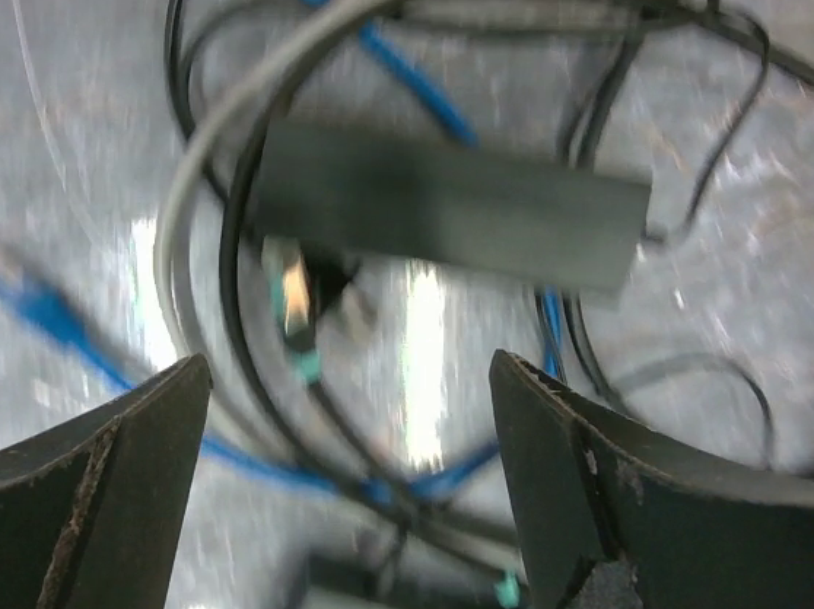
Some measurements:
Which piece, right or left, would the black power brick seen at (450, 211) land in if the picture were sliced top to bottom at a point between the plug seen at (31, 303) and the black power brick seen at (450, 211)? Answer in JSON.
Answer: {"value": "right"}
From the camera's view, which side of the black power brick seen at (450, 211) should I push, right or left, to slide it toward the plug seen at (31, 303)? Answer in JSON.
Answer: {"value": "right"}
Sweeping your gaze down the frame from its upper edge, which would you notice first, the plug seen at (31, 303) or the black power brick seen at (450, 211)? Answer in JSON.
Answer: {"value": "the black power brick"}
